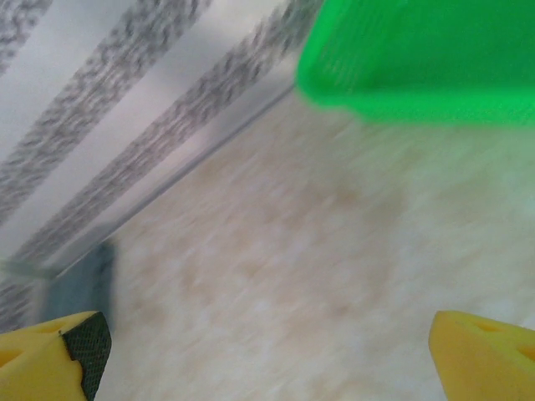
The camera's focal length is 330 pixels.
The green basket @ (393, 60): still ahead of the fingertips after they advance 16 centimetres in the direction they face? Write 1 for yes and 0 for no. 1
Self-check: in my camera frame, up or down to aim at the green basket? up
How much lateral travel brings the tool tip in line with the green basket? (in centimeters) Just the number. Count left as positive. -16.2
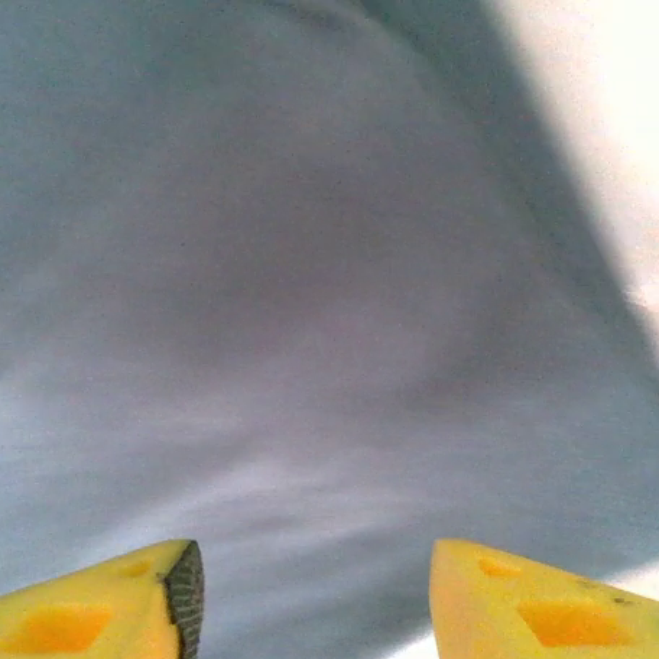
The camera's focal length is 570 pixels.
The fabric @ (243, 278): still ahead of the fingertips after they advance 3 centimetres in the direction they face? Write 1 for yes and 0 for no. 1
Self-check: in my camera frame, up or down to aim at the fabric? up
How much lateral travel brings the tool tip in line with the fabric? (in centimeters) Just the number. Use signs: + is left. 1.4
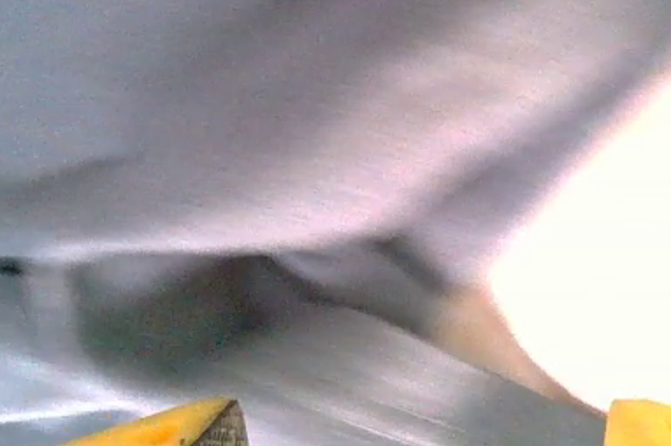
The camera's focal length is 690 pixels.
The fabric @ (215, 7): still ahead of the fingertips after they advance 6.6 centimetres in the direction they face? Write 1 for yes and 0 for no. 1
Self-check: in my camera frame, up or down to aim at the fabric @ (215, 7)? up
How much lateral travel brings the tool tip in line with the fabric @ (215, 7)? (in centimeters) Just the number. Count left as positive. 4.9
